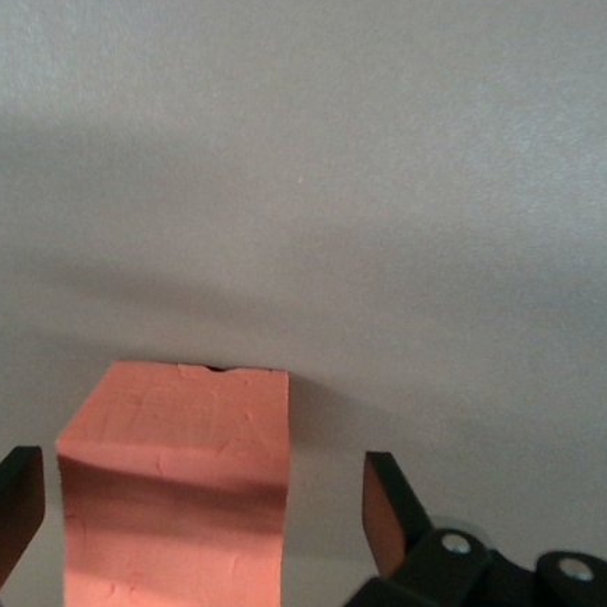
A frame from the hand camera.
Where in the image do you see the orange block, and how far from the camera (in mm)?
175,482, 134mm
